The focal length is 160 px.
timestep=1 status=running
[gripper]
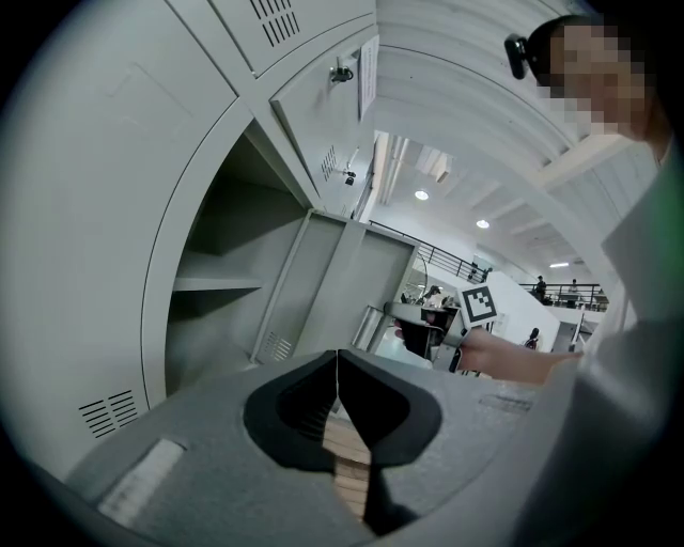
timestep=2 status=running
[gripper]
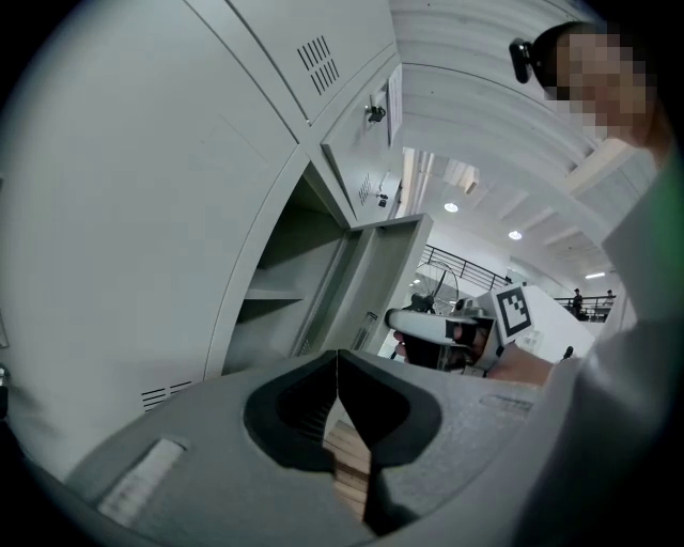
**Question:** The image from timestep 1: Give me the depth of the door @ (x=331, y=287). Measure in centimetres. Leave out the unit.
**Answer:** 34

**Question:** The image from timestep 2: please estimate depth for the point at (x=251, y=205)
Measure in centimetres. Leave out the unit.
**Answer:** 15

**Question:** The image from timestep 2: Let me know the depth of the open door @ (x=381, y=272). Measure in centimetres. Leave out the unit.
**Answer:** 26

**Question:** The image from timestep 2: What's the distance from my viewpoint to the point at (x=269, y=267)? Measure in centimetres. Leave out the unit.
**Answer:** 50

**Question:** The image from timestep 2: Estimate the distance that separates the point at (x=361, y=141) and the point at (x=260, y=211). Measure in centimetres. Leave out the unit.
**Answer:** 25

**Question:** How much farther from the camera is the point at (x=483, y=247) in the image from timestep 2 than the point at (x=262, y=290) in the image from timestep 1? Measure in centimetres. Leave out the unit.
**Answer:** 435

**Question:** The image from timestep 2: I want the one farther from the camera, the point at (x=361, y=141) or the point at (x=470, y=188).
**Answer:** point at (x=470, y=188)

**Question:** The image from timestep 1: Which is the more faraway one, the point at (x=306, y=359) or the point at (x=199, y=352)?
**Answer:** point at (x=199, y=352)

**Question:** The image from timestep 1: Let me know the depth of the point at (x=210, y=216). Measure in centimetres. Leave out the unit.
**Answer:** 42

